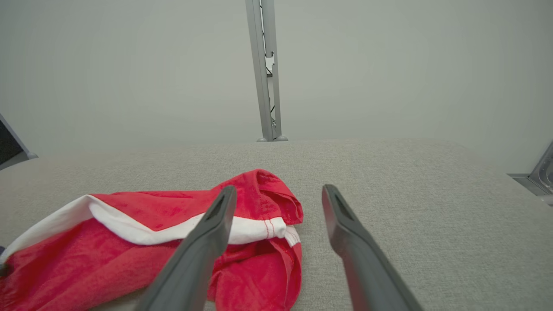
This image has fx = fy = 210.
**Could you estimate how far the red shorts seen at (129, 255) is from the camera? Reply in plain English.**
Looks like 178 millimeters.

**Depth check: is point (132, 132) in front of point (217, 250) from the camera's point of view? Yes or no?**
No

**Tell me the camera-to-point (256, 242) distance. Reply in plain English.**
Around 195 millimeters.

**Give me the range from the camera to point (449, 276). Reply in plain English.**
I'd say 188 millimeters.

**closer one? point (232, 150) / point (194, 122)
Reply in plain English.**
Should be point (232, 150).

